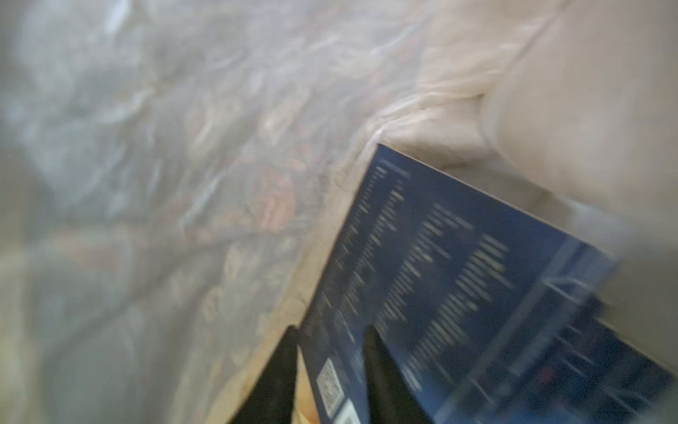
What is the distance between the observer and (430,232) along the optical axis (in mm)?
117

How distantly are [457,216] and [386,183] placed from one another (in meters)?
0.045

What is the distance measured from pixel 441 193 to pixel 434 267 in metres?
0.033

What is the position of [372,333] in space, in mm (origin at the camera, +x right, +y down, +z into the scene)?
(18, 52, 105)

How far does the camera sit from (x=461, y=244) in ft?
0.342

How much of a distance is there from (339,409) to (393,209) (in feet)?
0.393

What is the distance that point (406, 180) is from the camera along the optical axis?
0.130m

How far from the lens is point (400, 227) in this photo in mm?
132

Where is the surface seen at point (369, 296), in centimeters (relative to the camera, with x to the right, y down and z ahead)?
(2.3, 5.0, 14.2)

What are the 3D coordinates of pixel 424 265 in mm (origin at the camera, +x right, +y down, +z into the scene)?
(46, 27, 117)

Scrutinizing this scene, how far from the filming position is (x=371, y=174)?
0.152m

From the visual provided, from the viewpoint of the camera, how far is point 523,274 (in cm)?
8.6

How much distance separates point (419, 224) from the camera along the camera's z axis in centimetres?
12.2

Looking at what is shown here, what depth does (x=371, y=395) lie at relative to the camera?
7.4 cm

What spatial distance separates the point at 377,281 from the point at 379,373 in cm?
6.7

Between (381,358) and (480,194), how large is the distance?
73 mm

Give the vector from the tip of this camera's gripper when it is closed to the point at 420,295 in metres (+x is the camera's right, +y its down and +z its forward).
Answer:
(0.043, -0.010, 0.022)

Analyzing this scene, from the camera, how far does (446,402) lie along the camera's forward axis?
10.0cm

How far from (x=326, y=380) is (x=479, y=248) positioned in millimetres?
129
